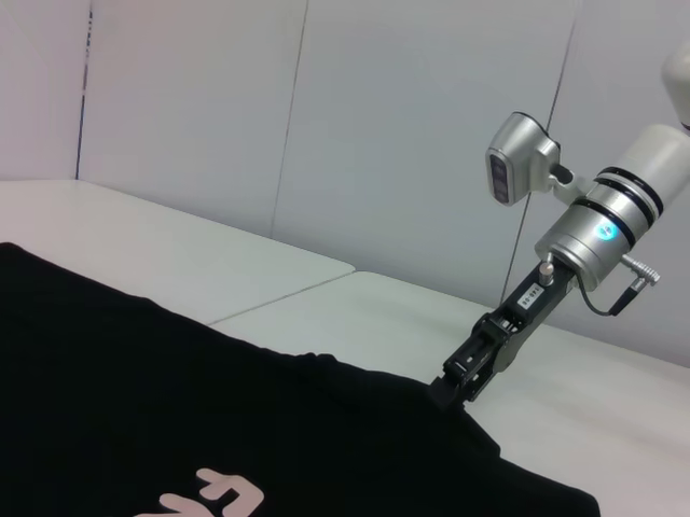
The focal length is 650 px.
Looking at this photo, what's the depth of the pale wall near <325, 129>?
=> Approx. 38.0 in
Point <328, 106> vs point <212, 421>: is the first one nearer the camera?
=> No
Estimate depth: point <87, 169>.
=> Approx. 44.9 in
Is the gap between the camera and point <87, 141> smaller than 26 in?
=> No
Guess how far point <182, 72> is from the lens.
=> Approx. 40.9 in
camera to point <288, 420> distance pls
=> Approx. 18.8 in
